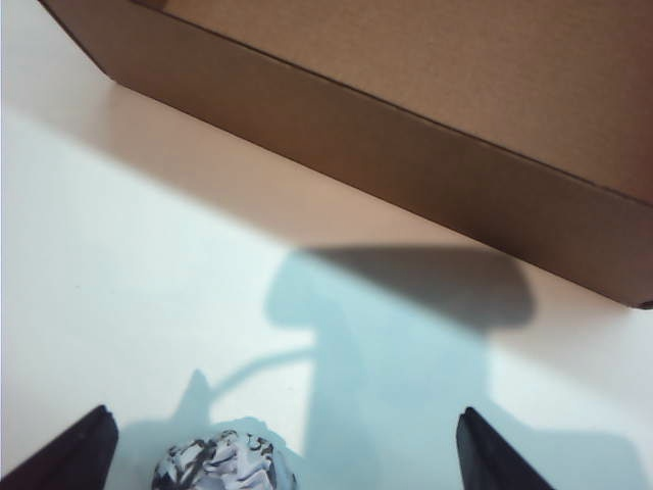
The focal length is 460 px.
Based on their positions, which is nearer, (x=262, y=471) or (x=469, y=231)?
(x=262, y=471)

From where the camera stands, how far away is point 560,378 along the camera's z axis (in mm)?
140

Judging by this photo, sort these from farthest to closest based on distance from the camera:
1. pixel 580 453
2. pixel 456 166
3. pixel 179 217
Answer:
pixel 179 217, pixel 580 453, pixel 456 166

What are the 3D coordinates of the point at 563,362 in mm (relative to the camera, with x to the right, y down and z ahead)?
(70, 36, 141)

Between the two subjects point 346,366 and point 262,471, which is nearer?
point 262,471

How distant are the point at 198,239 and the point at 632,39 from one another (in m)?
0.168

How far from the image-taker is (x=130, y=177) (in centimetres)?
16.9

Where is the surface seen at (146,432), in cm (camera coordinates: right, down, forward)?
(-5.8, 5.9, 14.6)

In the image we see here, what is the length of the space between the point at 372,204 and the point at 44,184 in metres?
0.120

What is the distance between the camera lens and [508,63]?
0.542ft

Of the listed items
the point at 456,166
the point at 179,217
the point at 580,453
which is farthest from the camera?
the point at 179,217

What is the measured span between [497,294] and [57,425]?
0.480 ft

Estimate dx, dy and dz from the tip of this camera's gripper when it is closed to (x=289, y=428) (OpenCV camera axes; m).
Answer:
(-0.004, 0.019, 0.047)

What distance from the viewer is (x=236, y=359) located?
0.490 ft

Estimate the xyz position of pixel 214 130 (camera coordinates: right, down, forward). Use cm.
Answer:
(-4.3, -4.2, 17.1)

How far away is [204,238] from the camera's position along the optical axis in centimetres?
16.1

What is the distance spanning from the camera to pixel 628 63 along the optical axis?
0.530ft

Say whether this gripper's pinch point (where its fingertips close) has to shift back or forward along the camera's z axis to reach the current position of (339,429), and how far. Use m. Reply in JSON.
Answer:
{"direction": "forward", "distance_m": 0.046}

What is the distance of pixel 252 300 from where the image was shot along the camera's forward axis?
15.4 centimetres

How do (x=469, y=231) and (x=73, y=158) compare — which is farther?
(x=73, y=158)

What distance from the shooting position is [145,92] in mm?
173

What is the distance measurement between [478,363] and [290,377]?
5.8cm

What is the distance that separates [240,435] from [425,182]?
8.8 cm

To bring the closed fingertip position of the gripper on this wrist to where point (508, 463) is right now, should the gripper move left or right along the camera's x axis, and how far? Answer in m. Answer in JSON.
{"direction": "right", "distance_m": 0.039}

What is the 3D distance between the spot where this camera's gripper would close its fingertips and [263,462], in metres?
0.039

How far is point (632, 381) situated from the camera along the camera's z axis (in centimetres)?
13.8

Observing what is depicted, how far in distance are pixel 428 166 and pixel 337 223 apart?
0.047m
